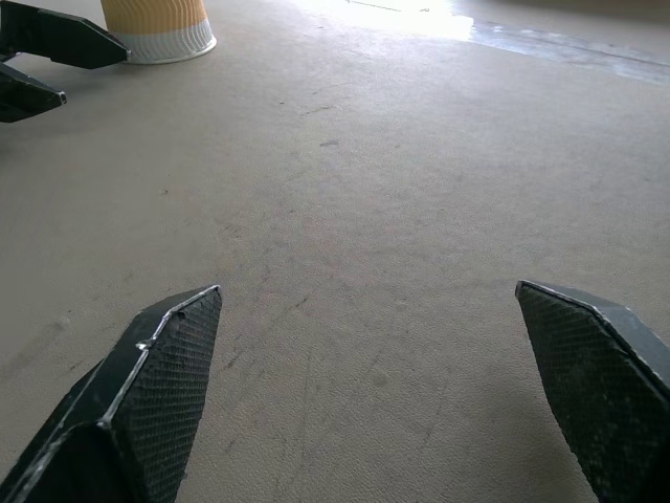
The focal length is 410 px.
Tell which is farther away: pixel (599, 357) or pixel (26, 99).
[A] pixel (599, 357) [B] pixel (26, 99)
B
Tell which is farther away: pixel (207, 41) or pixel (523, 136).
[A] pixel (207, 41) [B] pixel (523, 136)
A
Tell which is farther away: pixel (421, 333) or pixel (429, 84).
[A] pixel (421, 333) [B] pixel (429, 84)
B
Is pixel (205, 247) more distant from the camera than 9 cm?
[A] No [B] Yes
B
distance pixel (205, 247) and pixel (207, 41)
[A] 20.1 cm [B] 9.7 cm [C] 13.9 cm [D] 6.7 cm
A
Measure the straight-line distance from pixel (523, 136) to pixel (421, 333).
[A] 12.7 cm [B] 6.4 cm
A
